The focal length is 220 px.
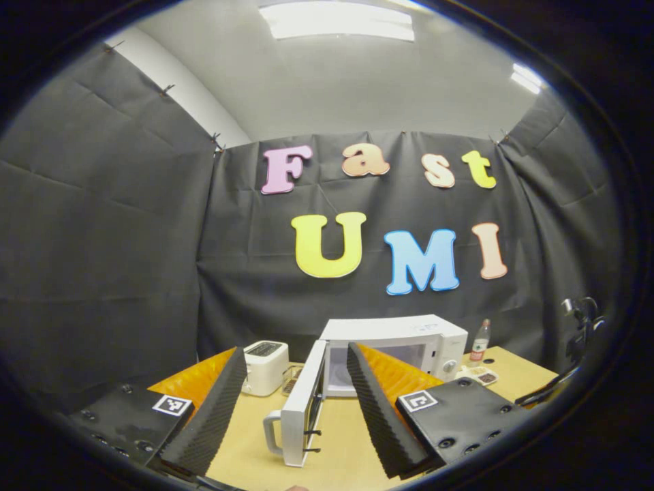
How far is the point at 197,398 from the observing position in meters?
0.063

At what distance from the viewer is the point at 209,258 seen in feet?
3.232

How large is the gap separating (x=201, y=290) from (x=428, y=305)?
1109 mm

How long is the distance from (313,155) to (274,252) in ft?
2.271

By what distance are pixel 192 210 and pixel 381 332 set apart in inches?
42.95

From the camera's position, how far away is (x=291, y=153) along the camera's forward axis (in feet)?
3.966

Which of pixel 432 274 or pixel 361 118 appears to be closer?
pixel 432 274

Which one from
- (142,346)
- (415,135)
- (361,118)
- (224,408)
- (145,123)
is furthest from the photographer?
(361,118)

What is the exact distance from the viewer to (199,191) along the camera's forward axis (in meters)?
1.051

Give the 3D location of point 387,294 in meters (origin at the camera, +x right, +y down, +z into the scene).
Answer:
(0.274, 0.242, 0.925)

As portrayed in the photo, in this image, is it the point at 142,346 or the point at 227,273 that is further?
the point at 227,273

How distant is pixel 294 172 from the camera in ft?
3.807

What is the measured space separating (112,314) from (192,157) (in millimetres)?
1036

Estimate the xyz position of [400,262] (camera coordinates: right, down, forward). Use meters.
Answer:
(0.339, 0.084, 0.951)

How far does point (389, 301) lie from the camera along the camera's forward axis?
91.6 centimetres

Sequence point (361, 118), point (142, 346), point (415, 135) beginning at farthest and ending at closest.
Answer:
point (361, 118)
point (415, 135)
point (142, 346)

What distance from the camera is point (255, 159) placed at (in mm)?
1193

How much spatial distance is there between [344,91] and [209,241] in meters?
2.289

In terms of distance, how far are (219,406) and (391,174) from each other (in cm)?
122.7

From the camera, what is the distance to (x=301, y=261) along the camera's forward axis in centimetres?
97.1

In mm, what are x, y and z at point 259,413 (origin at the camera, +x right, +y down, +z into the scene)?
(-171, 566, 436)

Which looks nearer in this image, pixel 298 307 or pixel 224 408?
pixel 224 408

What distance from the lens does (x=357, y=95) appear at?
1898 mm
